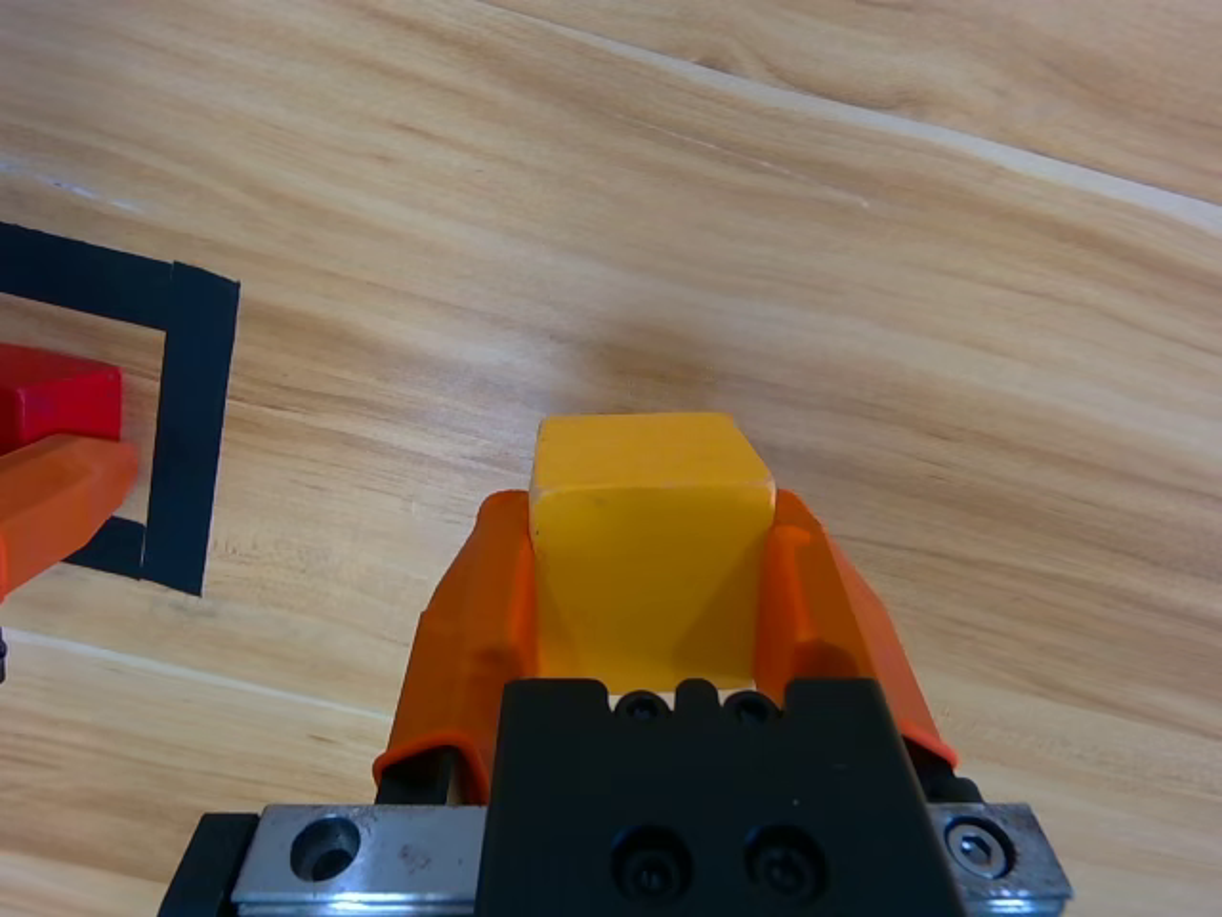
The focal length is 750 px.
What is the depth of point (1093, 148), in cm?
20.2
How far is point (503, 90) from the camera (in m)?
0.201
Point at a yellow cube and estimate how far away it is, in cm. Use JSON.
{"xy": [652, 505], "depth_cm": 12.7}
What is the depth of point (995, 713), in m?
0.249
